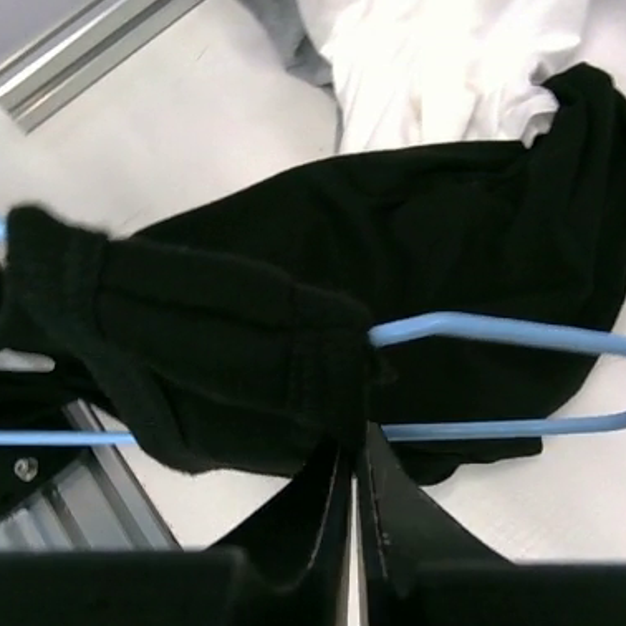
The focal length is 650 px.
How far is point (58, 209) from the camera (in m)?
0.478
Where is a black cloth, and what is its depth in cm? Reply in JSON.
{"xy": [214, 328], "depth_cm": 11.4}
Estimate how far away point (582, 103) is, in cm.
36.1
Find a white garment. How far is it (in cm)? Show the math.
Pixel: (443, 50)
Opposite edges: (325, 56), (572, 56)
Size in pixels = 572 - 325 = 247 px
Real size ≈ 16.5 cm
Depth = focal length × real size / size in pixels = 650 × 16.5 / 247 = 43.4 cm
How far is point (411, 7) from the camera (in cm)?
41.5
